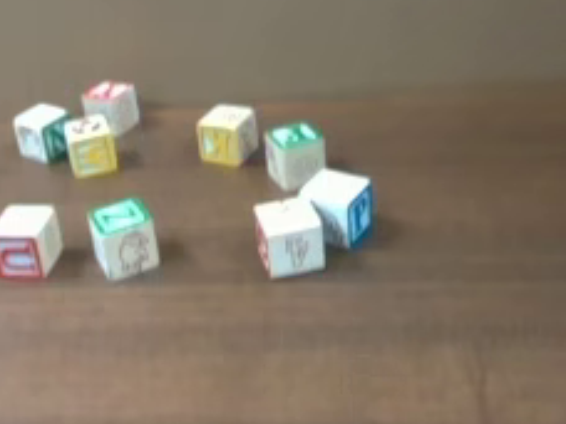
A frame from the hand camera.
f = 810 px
[request] If the football cube seen at (x=286, y=216) and the green-and-white cube seen at (x=120, y=219) got mixed up and traded places, where would the green-and-white cube seen at (x=120, y=219) sit relative to the football cube seen at (x=286, y=216) afterward, right or left?
[reply] Right.
[request] If the football cube seen at (x=286, y=216) and the green-and-white cube seen at (x=120, y=219) got mixed up and traded places, where would the football cube seen at (x=286, y=216) sit relative to the green-and-white cube seen at (x=120, y=219) afterward, left or right?
[reply] Left.
